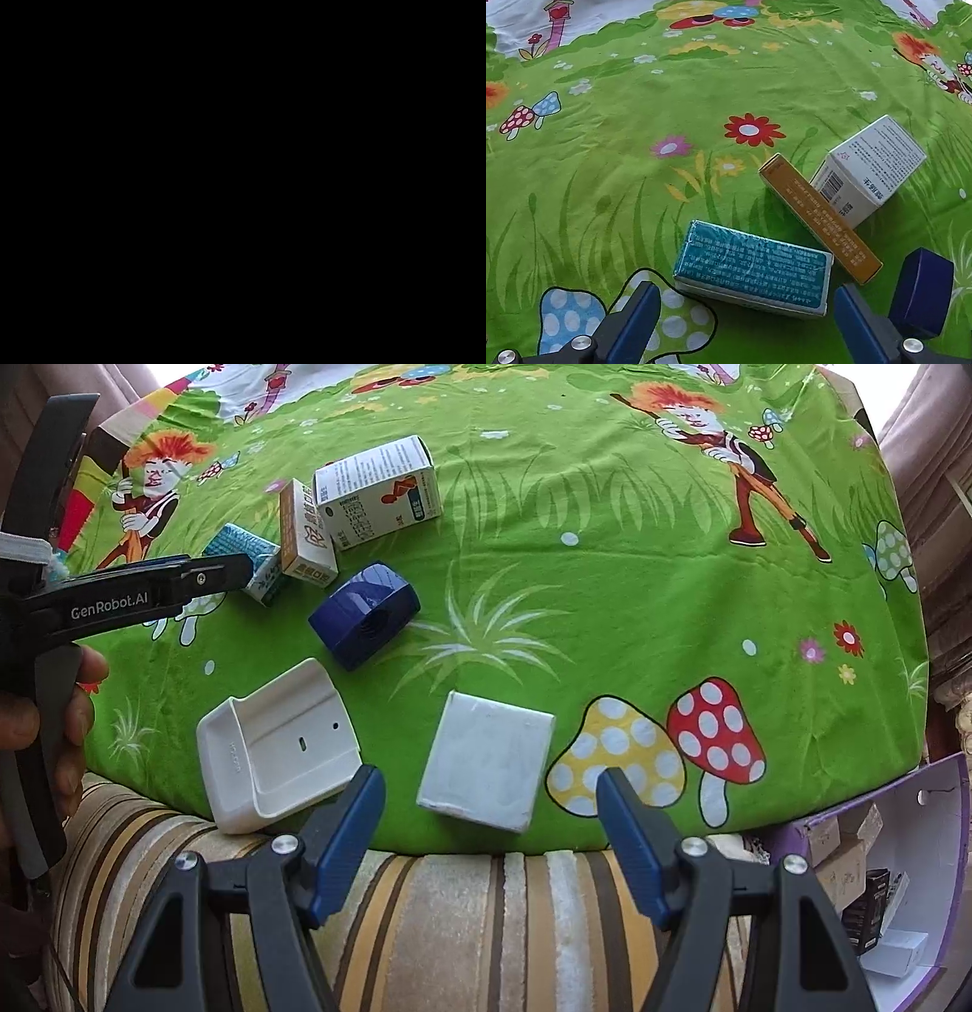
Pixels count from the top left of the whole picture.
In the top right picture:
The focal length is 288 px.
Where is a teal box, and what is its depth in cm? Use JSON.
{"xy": [756, 273], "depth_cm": 12.3}
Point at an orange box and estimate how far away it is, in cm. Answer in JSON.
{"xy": [821, 220], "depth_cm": 13.7}
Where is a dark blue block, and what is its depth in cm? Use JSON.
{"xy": [921, 297], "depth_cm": 13.2}
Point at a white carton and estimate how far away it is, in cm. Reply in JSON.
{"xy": [872, 171], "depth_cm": 14.2}
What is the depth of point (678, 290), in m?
0.141
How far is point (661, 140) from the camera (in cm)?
18.3
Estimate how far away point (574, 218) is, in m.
0.150
